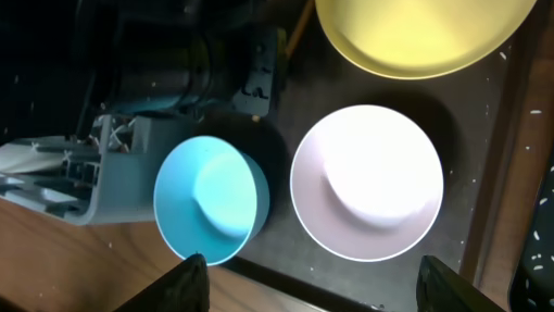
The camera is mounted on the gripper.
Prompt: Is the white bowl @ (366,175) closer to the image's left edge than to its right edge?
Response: no

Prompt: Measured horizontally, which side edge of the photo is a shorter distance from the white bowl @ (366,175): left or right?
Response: right

